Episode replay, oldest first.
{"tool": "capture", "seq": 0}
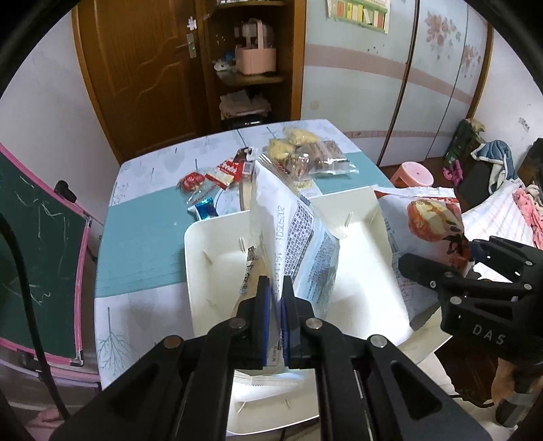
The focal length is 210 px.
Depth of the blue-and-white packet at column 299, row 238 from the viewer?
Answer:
About 5.3 inches.
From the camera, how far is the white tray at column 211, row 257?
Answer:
About 11.7 inches.
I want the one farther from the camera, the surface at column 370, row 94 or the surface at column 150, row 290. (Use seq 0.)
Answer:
The surface at column 370, row 94.
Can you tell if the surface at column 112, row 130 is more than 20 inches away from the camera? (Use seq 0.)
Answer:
Yes.
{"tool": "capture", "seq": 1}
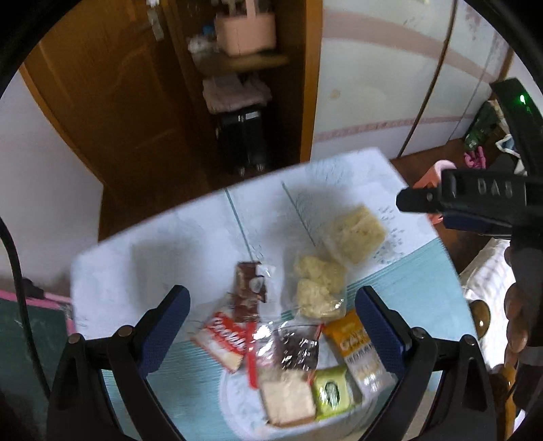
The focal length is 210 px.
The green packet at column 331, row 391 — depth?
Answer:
About 7.1 inches.
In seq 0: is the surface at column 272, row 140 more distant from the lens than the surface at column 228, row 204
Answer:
Yes.
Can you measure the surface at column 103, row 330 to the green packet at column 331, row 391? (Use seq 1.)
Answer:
About 13.7 inches.
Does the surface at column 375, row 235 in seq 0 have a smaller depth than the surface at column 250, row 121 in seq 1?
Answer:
Yes.
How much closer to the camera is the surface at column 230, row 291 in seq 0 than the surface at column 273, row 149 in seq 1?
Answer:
32.1 inches.
